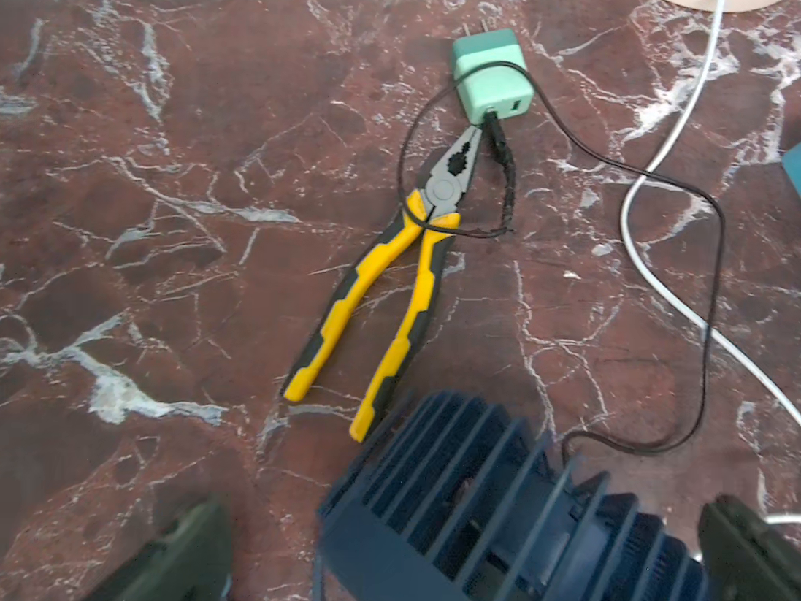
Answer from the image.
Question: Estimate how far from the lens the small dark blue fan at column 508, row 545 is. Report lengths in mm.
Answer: It's roughly 136 millimetres from the lens.

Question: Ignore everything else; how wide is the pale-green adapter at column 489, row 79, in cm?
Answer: Approximately 4.4 centimetres.

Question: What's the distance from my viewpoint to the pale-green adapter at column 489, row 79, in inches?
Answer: The camera is 11.7 inches from the pale-green adapter at column 489, row 79.

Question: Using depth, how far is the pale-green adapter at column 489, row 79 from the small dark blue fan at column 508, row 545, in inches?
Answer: Straight line: 9.2 inches.

